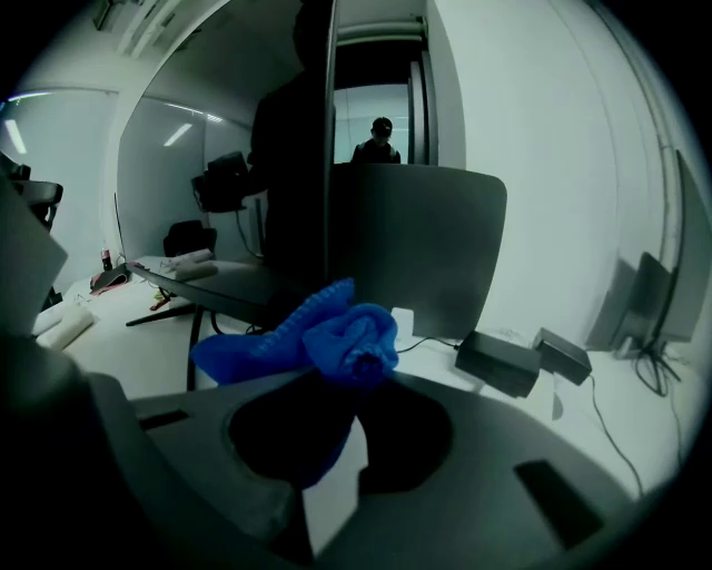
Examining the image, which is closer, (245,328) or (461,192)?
(461,192)

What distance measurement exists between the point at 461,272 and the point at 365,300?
5.73 inches

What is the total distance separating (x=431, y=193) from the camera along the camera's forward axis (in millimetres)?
184

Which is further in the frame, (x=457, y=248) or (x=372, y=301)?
(x=372, y=301)

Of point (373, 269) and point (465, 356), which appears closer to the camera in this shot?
point (465, 356)

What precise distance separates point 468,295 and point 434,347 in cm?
9.4

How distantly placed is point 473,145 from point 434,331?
321mm

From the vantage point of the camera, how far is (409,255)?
217 mm

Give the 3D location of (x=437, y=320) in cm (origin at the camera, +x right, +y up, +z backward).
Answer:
(13.6, -5.6, -23.5)

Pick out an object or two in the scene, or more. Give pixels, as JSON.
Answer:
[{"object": "cloth", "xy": [322, 340]}]

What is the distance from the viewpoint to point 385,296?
0.245 m

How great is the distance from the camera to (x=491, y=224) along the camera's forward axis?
0.597ft

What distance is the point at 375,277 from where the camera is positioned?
24.0 cm

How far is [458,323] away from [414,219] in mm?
168

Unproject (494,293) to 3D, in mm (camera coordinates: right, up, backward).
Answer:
(267, -18, -251)

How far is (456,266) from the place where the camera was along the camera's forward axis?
20.8 cm

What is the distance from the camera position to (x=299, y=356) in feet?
0.317

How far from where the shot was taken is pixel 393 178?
0.618 feet
